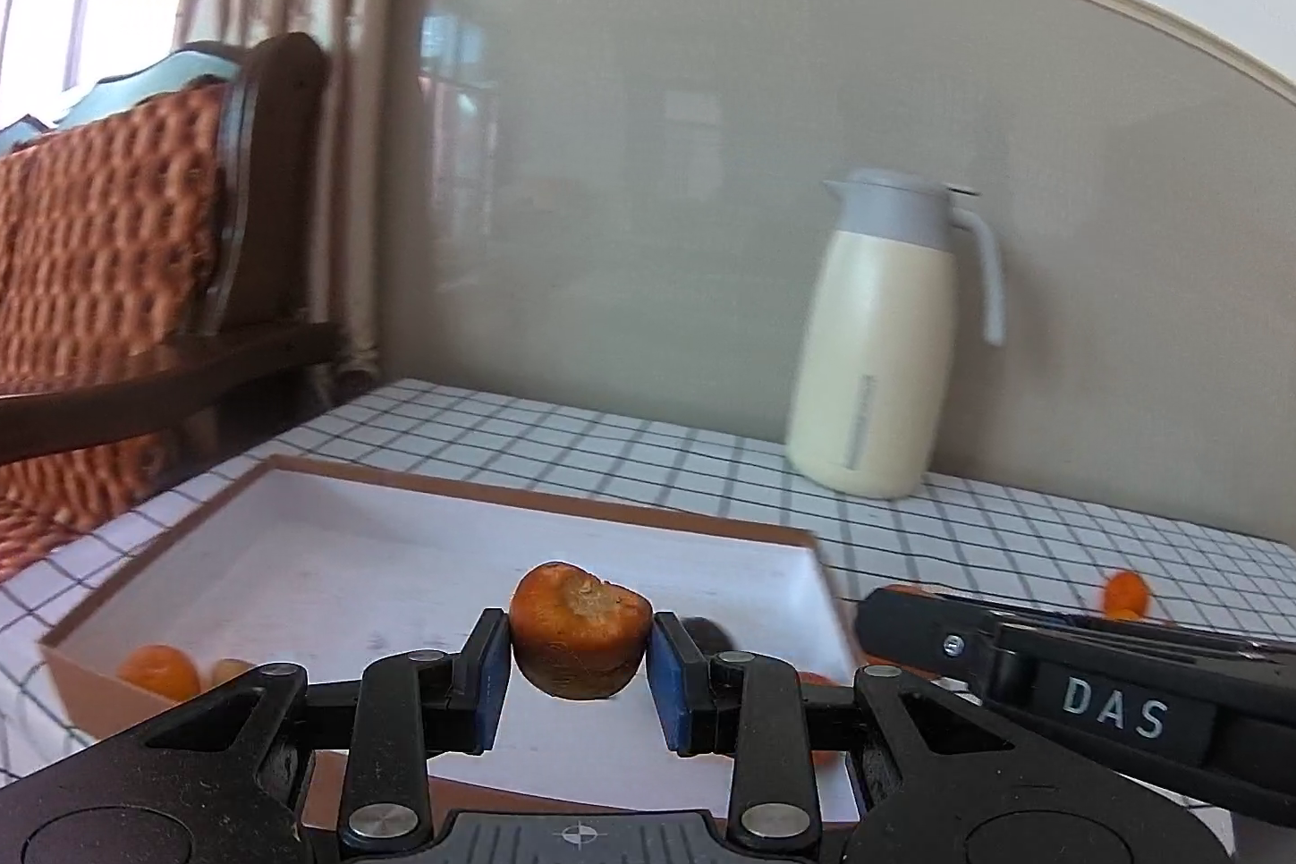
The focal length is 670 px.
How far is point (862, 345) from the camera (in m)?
0.497
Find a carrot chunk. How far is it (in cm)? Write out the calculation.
Location: (580, 639)
Endpoints: (509, 607), (639, 664)
Apparent size = √((639 - 509)² + (664 - 607)²) = 142 px
Physical size ≈ 3.1 cm
Depth = focal length × physical size / apparent size = 670 × 3.1 / 142 = 14.6 cm
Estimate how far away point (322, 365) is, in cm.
74.9
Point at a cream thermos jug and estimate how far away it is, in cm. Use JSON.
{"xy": [879, 335], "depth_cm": 48.8}
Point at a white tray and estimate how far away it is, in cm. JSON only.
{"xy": [331, 556], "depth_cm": 37.1}
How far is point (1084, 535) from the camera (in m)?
0.487
